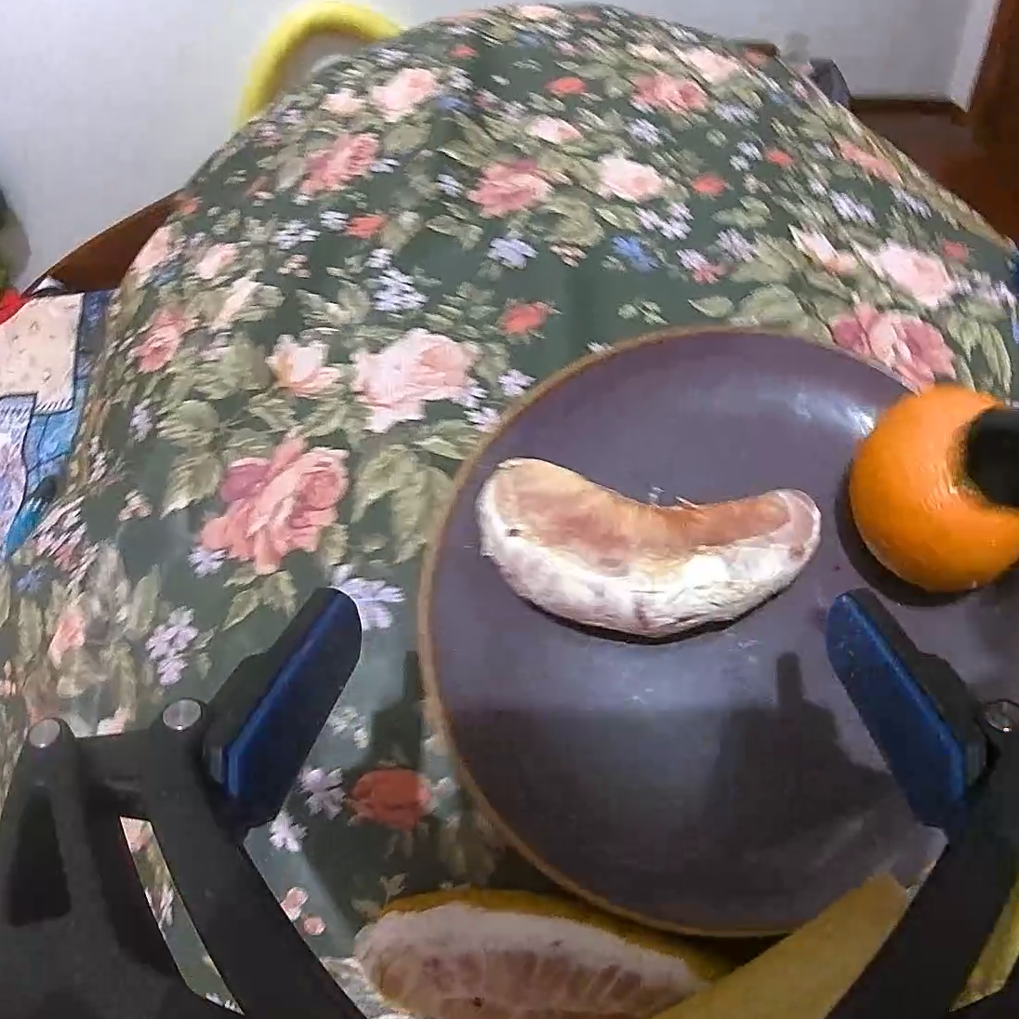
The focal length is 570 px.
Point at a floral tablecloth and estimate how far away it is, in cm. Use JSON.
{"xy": [408, 296], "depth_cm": 25.9}
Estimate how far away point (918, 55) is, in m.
1.46
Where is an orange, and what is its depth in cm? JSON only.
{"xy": [929, 501], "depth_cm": 13.5}
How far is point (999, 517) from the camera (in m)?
0.13
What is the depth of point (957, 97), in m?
1.60
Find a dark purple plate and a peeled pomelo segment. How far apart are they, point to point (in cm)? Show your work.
Dark purple plate: at (688, 772), depth ≈ 13.4 cm
Peeled pomelo segment: at (648, 567), depth ≈ 14.7 cm
Difference across the image ≈ 5.8 cm
Depth difference = 14.7 − 13.4 = 1.3 cm
Straight-line distance = √(difference across the image² + depth difference²) = √(5.8² + 1.3²) = 5.9 cm
